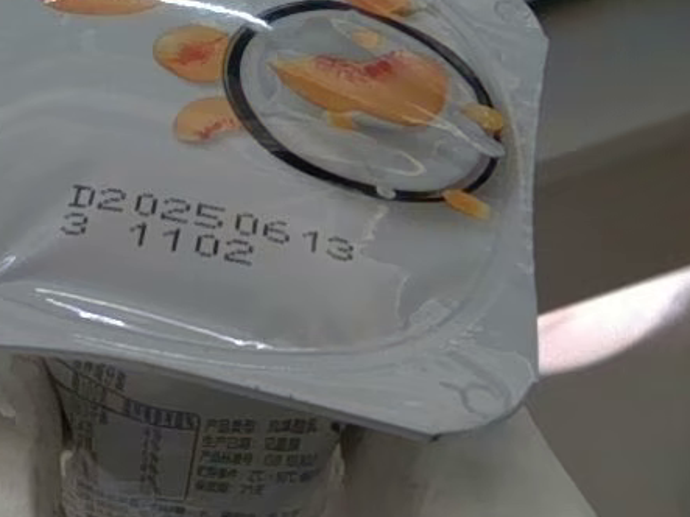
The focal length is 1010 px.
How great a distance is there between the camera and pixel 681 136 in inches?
21.52

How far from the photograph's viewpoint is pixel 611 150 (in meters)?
0.536

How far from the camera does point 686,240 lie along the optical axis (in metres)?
0.588

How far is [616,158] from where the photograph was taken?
0.541 metres

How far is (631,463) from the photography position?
814mm

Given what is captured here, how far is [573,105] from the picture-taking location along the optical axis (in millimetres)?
564

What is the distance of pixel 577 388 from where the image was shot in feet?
2.560

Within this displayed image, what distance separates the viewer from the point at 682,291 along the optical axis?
0.801 meters

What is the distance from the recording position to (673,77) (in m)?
0.570
